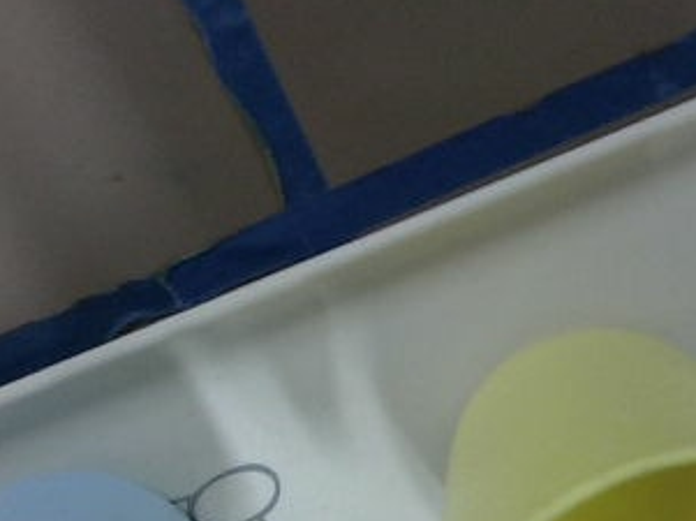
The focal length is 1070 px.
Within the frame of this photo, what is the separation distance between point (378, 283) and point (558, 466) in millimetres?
73

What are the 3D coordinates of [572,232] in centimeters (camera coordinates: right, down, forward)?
(4.4, -0.5, 20.5)

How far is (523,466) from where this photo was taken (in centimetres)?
15.3

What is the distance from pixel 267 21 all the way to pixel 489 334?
73 mm

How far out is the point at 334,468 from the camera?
218 millimetres

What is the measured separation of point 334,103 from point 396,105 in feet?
0.04

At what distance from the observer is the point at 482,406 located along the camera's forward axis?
0.664 ft

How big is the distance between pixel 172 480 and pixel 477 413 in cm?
6.4

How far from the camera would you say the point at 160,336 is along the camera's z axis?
0.680ft

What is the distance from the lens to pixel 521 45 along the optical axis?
200mm

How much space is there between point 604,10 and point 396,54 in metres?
0.04

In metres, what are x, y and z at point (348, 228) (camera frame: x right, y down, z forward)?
(0.000, -0.006, 0.210)

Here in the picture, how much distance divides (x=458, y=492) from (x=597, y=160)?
2.74 inches

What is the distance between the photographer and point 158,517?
20.9 cm

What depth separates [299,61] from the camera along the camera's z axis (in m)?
0.20

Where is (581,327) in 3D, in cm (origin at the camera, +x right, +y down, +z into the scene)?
(4.6, 1.3, 21.0)

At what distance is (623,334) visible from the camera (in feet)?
0.67

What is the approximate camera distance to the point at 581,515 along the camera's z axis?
0.21 metres
